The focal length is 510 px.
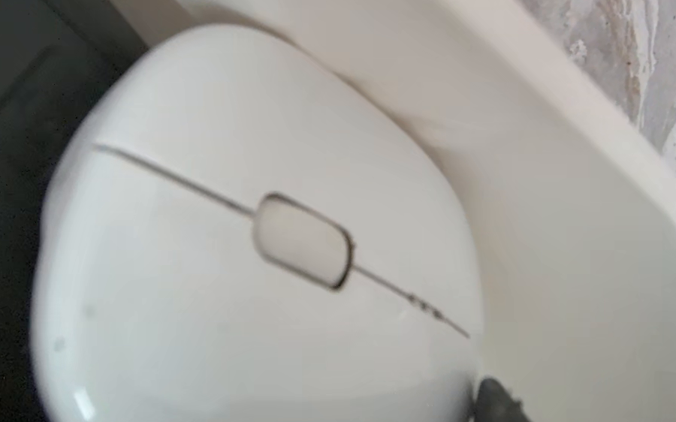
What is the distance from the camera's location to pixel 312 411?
7.5 centimetres

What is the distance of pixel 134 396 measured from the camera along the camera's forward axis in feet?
0.203

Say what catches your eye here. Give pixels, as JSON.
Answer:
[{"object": "white mouse", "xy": [246, 266]}]

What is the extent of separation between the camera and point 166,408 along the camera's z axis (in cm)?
6.4

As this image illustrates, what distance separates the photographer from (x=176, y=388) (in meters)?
0.064

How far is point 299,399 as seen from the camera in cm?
7.3
